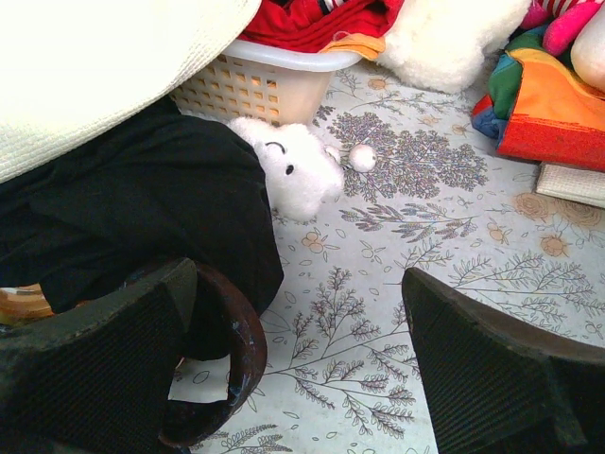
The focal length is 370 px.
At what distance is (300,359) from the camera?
0.22 meters

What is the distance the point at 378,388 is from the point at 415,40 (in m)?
0.31

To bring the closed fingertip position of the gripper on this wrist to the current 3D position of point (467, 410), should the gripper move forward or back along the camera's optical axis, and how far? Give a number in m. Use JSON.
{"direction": "back", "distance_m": 0.058}

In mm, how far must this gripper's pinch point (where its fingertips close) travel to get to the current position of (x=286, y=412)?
100

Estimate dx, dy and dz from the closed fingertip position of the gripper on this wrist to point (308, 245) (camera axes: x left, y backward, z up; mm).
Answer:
(-6, -115, 6)

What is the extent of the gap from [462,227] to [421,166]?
6.7 cm

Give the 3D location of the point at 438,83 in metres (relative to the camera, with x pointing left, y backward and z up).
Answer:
(-0.137, -0.368, 0.151)

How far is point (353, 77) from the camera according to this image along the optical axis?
386 millimetres

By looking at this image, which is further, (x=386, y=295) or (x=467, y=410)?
(x=386, y=295)

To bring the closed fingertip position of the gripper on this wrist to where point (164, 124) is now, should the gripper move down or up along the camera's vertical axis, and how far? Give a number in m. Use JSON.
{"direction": "up", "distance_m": 0.073}

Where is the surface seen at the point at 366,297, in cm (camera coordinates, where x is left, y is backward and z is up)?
(-4.3, -24.6, -4.3)

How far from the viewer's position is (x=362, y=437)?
0.20 m

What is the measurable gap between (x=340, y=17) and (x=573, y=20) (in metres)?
0.25

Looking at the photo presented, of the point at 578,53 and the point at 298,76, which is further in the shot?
the point at 578,53

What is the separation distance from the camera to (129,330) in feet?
0.31

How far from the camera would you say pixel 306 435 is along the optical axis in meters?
0.20

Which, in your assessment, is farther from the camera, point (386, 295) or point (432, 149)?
point (432, 149)

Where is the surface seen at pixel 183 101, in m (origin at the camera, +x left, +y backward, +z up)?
(0.092, -0.285, 0.102)

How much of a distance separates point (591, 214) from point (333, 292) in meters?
0.24

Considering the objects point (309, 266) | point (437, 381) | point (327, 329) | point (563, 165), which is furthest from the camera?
point (563, 165)

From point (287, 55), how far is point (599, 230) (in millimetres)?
284

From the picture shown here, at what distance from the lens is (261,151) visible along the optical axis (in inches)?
9.73

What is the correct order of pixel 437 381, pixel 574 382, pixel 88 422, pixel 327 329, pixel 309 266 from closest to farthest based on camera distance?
pixel 574 382
pixel 88 422
pixel 437 381
pixel 327 329
pixel 309 266

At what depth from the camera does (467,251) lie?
0.902 feet

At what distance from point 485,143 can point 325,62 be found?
204 mm

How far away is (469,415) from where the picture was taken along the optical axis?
91mm

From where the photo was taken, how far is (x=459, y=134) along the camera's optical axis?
34.8cm
